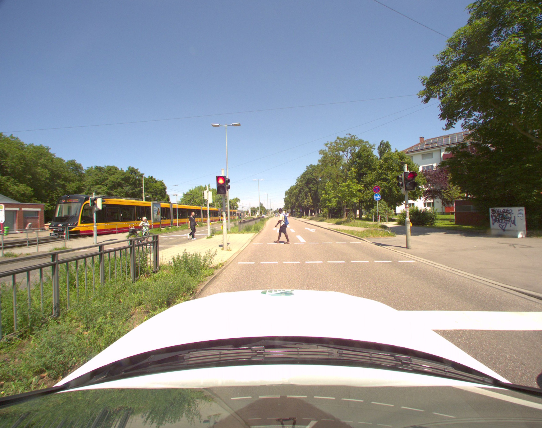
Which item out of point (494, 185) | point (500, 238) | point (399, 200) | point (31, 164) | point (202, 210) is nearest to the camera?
point (500, 238)

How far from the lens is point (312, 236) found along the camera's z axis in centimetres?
1296

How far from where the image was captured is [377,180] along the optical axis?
108 feet

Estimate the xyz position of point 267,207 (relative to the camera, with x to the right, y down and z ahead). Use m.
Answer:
(-2.39, -1.94, 71.81)

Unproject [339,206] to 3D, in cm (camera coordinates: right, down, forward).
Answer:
(1197, -119, 3743)

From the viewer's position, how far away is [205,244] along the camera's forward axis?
993 centimetres

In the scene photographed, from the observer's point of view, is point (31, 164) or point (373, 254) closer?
point (373, 254)

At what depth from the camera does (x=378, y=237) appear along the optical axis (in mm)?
11229

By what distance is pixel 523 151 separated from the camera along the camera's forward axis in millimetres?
9995

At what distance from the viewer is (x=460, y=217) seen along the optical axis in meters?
18.1

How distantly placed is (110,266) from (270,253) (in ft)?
15.6

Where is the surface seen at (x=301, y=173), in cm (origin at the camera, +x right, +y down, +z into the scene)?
(862, -1236, 6499)

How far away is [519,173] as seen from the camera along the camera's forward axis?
10297 millimetres

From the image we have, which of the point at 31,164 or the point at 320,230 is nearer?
the point at 320,230

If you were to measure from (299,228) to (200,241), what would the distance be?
11.1m

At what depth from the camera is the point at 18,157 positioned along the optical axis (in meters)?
43.9

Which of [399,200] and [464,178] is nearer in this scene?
[464,178]

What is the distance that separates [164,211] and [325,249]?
24.2 metres

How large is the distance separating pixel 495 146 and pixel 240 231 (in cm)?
1694

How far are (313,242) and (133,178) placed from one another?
59.6 m

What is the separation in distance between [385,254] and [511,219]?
7.52 meters

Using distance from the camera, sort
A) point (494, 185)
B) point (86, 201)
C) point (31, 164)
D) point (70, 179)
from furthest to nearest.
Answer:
point (70, 179) → point (31, 164) → point (86, 201) → point (494, 185)

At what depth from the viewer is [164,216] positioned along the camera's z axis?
26134 mm
